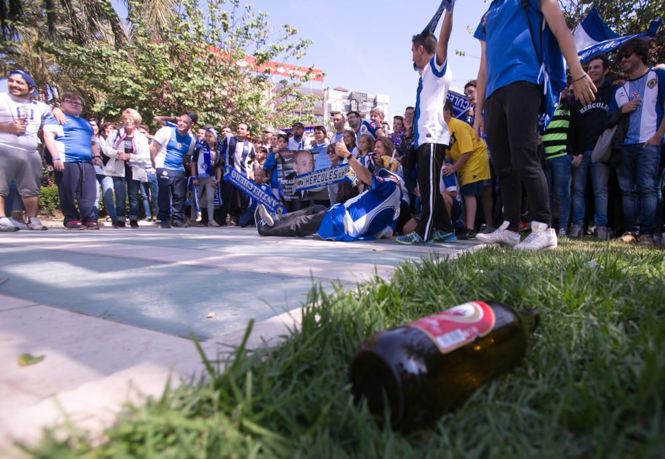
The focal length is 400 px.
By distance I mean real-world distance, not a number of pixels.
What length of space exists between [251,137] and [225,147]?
21.9ft

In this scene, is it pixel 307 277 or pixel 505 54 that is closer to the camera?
pixel 307 277

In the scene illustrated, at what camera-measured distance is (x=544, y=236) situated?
10.3 ft

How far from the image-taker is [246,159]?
901 cm

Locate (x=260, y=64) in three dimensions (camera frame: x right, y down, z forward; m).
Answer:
(-2.75, -6.32, 15.20)

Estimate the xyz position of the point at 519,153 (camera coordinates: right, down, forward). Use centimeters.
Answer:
(147, -60, 313)

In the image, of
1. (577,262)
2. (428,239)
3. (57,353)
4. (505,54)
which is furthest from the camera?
(428,239)

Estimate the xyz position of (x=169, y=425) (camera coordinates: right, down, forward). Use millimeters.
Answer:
(-329, 397, 808)

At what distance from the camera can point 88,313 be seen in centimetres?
160

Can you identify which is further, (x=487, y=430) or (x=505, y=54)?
(x=505, y=54)

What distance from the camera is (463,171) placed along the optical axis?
5.74 meters

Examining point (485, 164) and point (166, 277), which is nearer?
point (166, 277)

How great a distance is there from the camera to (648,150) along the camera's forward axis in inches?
172

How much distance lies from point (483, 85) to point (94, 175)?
615cm

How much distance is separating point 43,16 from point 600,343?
2530cm

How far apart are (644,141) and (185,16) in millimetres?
15687

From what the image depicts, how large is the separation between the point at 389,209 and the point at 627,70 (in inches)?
125

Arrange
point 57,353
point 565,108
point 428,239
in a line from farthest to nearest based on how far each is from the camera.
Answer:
point 565,108 > point 428,239 > point 57,353

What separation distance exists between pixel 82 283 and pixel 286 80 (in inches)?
619

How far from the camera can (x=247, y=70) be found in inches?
603

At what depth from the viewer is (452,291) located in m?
1.65

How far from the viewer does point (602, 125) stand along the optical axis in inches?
201

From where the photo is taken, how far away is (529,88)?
3.06 m
